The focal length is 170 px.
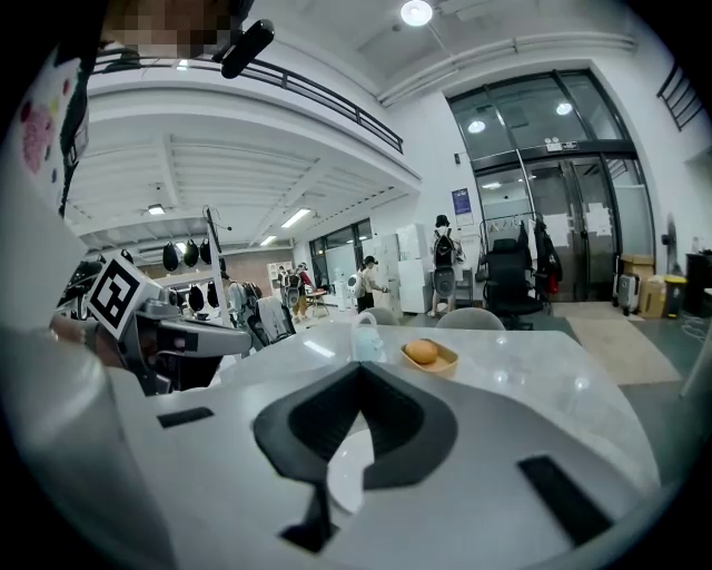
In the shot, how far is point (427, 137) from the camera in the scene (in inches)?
103.51

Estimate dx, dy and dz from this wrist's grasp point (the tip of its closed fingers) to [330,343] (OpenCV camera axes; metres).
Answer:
(-0.126, 0.214, 0.572)

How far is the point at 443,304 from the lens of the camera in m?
2.650

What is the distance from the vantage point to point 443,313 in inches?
98.96

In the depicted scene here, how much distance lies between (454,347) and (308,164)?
2700 millimetres

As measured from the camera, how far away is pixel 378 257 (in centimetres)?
341.8

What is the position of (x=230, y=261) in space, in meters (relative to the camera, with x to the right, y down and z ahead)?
(-4.023, -0.588, 4.356)

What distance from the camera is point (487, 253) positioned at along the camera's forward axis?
1.761m

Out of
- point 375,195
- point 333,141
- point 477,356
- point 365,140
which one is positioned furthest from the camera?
point 375,195

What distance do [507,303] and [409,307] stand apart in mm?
1695

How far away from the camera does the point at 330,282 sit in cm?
511.3

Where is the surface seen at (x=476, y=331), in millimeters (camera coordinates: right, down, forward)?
(435, 194, 554)

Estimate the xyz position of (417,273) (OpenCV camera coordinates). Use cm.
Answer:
(95.4, -12.0, 280.9)

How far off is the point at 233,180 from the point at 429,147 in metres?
3.523

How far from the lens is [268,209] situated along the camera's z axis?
3.245 metres

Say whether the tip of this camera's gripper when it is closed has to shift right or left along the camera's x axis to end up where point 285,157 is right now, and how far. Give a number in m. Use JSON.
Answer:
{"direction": "left", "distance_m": 1.008}

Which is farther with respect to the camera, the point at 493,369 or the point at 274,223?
the point at 274,223

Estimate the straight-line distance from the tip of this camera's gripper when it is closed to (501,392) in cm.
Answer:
39.6

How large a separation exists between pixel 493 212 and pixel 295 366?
3.425 meters

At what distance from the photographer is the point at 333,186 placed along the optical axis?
9.473 feet

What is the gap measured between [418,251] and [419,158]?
193.0cm

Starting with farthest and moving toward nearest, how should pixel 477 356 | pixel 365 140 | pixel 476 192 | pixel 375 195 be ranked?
1. pixel 375 195
2. pixel 476 192
3. pixel 365 140
4. pixel 477 356

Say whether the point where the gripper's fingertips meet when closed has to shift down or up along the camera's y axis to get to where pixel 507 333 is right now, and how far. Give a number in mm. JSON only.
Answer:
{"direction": "down", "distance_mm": 137}

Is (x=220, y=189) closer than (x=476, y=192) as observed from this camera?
Yes

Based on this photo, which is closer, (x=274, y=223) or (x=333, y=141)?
(x=333, y=141)

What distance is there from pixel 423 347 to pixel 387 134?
378.9 centimetres

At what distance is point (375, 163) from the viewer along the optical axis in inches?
79.46
